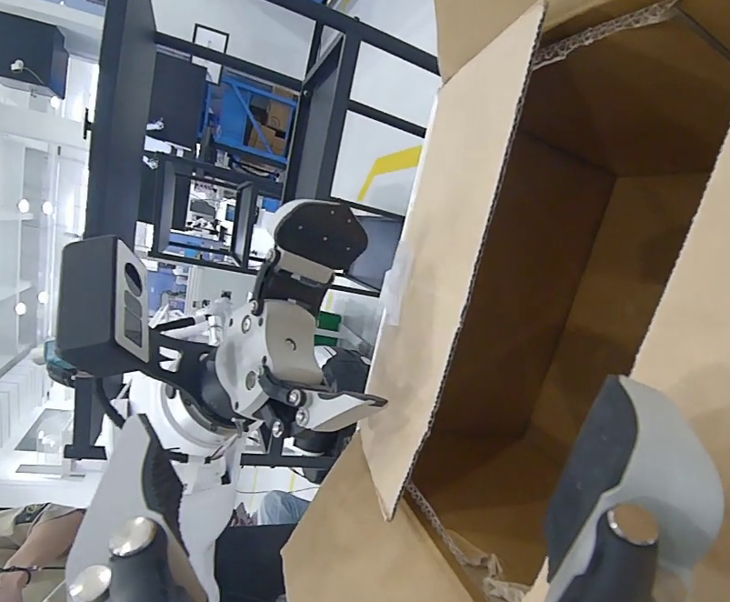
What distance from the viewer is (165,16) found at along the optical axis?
3.138 m

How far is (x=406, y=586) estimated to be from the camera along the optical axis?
202 mm

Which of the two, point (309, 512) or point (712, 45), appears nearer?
point (712, 45)

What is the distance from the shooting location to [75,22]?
2.635m

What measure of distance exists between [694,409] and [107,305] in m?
0.237

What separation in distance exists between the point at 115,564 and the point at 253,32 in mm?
3887

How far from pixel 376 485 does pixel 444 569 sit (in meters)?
0.076

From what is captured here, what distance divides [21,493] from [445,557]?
525.1 cm

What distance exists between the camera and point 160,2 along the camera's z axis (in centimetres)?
312.7

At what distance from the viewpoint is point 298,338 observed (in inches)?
10.93

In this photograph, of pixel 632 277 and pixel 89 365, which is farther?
pixel 632 277

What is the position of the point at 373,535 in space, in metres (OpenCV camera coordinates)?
(0.003, 0.139, 0.243)

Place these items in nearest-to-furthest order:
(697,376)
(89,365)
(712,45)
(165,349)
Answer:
(697,376), (712,45), (89,365), (165,349)

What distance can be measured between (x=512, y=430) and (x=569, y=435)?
0.154 ft

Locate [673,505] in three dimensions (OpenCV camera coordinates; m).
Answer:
(0.055, 0.036, 0.070)

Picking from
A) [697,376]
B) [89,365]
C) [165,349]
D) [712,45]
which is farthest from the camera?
[165,349]

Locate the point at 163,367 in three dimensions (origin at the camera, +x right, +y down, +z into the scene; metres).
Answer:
(-0.134, 0.047, 0.291)

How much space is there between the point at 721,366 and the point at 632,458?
0.055 meters

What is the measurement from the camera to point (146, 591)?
65 mm

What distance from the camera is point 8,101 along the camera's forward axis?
395.8cm

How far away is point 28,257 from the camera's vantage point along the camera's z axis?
474.7cm

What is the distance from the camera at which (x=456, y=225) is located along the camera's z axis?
0.228 m
